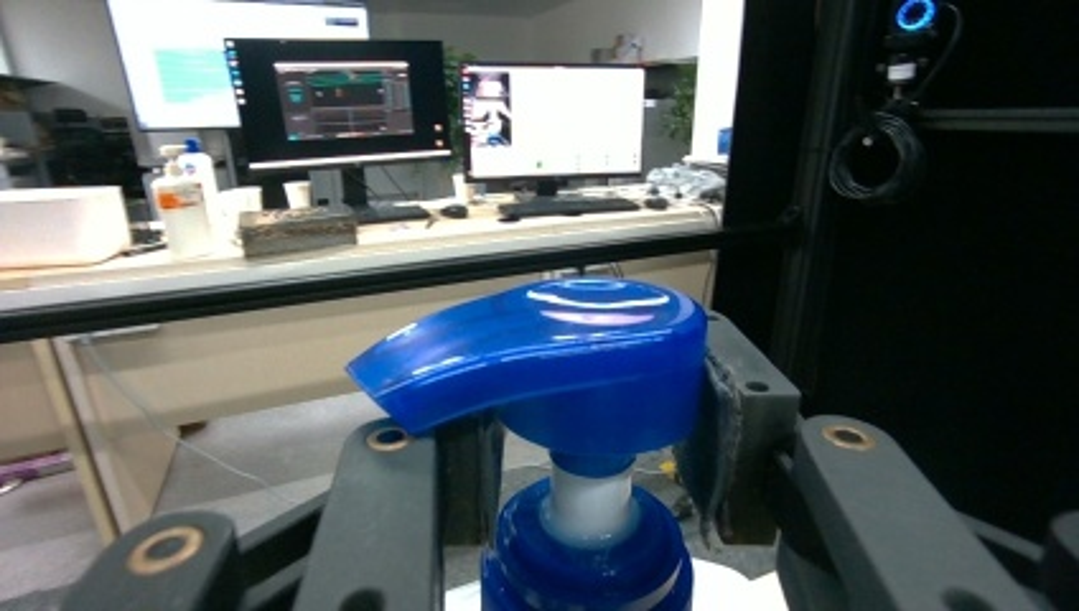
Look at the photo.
**Question:** Where along the depth axis is the monitor at [553, 115], counting from the camera? Use a full sentence.
**Answer:** The monitor at [553, 115] is at a depth of 175.5 cm.

**Question:** longest dimension the monitor at [553, 115]
Use a full sentence.
**Answer:** Physically, the monitor at [553, 115] is about 59.3 cm in length.

**Question:** From this photo, how wide is the monitor at [553, 115]? Use a full sentence.
**Answer:** The span of the monitor at [553, 115] from edge to edge is 39.7 cm.

**Question:** How long would a straight line from the monitor at [553, 115] to the white bottle at [176, 189] be? Use a full sentence.
**Answer:** The distance of the monitor at [553, 115] from the white bottle at [176, 189] is about 106.5 cm.

